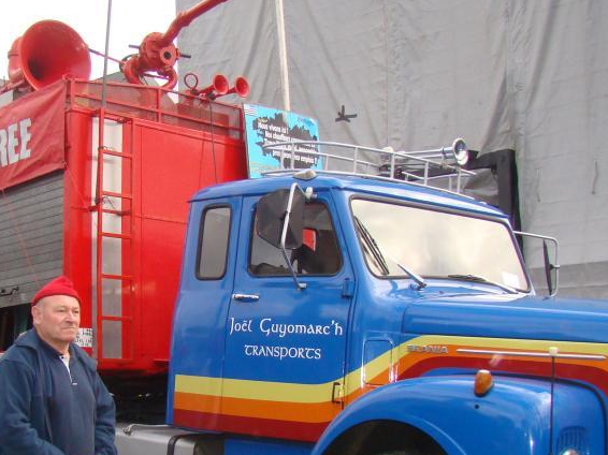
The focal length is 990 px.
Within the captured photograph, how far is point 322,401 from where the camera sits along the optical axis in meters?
5.30

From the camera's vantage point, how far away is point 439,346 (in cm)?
499

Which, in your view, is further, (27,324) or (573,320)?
(27,324)

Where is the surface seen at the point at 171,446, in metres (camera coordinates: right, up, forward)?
(-0.80, -1.33, 5.89)

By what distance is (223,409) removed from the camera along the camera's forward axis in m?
5.77

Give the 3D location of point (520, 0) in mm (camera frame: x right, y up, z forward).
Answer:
(2483, 2614, 12040)

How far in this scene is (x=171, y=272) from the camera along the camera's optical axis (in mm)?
6873

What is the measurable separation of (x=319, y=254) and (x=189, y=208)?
120 cm

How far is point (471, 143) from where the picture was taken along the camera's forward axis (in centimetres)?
1222

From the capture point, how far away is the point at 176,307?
6.24 m

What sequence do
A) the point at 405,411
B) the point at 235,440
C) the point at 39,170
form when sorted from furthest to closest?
the point at 39,170 > the point at 235,440 > the point at 405,411

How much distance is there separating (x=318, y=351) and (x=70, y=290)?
5.72 ft

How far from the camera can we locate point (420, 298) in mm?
5301

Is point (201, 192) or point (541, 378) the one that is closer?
point (541, 378)

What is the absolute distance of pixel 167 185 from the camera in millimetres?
6993

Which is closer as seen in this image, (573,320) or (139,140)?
(573,320)

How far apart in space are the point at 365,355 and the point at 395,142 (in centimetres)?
798

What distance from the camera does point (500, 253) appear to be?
624 centimetres

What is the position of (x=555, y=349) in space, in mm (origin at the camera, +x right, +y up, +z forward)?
(1149, -563, 4647)

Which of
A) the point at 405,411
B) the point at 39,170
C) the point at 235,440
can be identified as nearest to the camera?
the point at 405,411

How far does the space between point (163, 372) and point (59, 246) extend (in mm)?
1136

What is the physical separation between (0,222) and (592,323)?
4527mm

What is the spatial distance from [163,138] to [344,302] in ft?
7.73
